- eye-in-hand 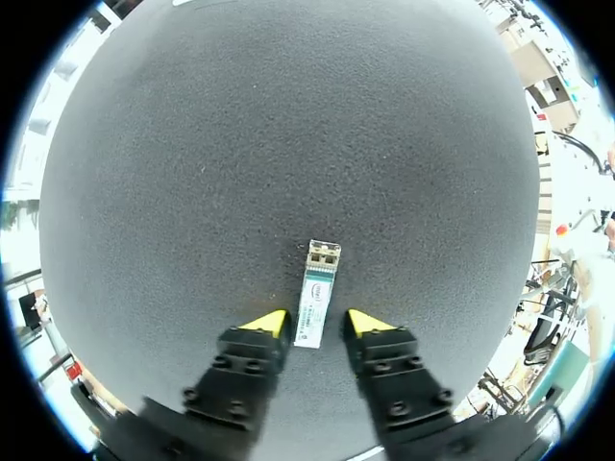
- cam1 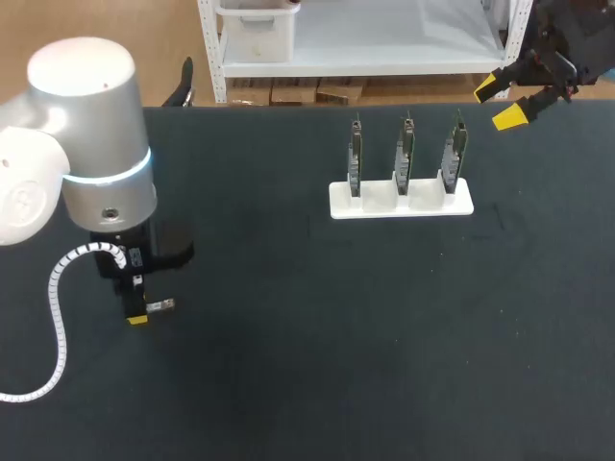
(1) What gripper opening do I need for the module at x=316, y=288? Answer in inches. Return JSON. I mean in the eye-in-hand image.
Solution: {"value_in": 0.5}
